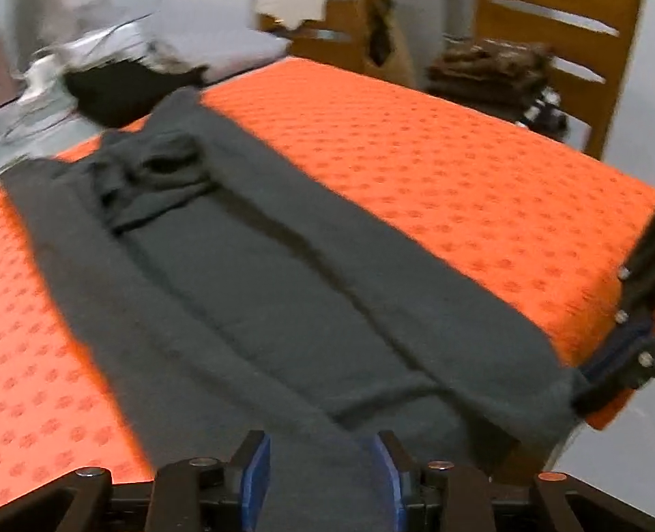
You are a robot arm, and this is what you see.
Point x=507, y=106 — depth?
approx. 87.9cm
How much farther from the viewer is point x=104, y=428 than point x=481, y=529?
approx. 19.5cm
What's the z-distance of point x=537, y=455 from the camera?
approx. 23.9cm
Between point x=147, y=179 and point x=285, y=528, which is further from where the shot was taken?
point x=147, y=179
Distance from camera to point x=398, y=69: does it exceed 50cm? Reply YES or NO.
YES
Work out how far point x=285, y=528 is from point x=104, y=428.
approx. 12.9cm
